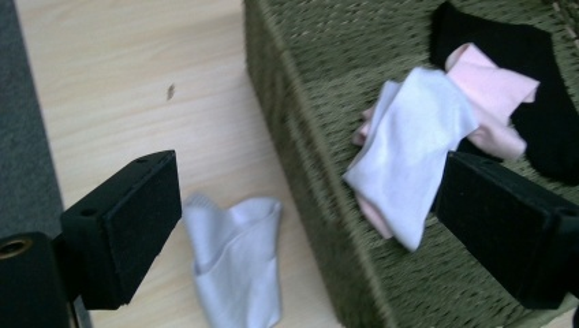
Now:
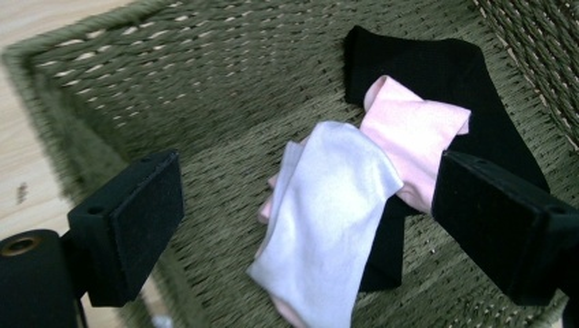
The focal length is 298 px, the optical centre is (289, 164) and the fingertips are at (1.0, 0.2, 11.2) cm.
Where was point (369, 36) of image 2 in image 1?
[455, 12]
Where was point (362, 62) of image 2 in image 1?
[448, 31]
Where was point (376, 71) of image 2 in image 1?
[459, 41]
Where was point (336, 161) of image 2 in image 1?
[426, 98]
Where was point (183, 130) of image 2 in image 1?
[297, 63]
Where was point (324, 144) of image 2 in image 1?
[419, 82]
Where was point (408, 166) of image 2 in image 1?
[483, 114]
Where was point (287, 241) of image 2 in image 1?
[380, 154]
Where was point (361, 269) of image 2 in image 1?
[435, 188]
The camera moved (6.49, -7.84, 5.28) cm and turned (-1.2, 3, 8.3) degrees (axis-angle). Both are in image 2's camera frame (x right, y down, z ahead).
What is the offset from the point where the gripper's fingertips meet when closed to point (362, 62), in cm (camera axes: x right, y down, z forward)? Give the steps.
In image 1: (448, 31)
Lens distortion: small
Without the rotation = (448, 31) rotated by (1.2, -3, -8.3) degrees = (409, 7)
Disparity in y = 7 − 62 = -55 px
Pixels from centre = 7 − 164 = -157 px
Depth = (focal length × move down − pixels from centre × move ahead) ÷ disparity = (298 × (-7.84) − (-157) × 5.28) ÷ (-55) = (-2336.32 − (-828.96)) ÷ (-55) = -1507.36 ÷ (-55) = 27.4 cm
Right of the camera = (x − centre x) × depth ÷ focal length = (362 − 289) × 27.4 ÷ 298 = 6.7 cm
Down from the camera = (y − centre y) × depth ÷ focal length = (62 − 164) × 27.4 ÷ 298 = -9.4 cm
Offset = (right, down, depth) − fingertips = (6.7, -9.4, 27.4) − (1.0, 0.2, 11.2) = (5.7, -9.6, 16.2) cm
Between the fingers? no
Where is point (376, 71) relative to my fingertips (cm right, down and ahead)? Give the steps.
In image 1: (459, 41)
Lens distortion: small
Without the rotation = (459, 41) rotated by (1.2, -3, -8.3) degrees = (421, 15)
Disparity in y = 15 − 71 = -56 px
Pixels from centre = 15 − 164 = -149 px
Depth = (focal length × move down − pixels from centre × move ahead) ÷ disparity = (298 × (-7.84) − (-149) × 5.28) ÷ (-56) = (-2336.32 − (-786.72)) ÷ (-56) = -1549.6 ÷ (-56) = 27.7 cm
Right of the camera = (x − centre x) × depth ÷ focal length = (376 − 289) × 27.7 ÷ 298 = 8.1 cm
Down from the camera = (y − centre y) × depth ÷ focal length = (71 − 164) × 27.7 ÷ 298 = -8.6 cm
Offset = (right, down, depth) − fingertips = (8.1, -8.6, 27.7) − (1.0, 0.2, 11.2) = (7.1, -8.8, 16.5) cm
Between the fingers? no
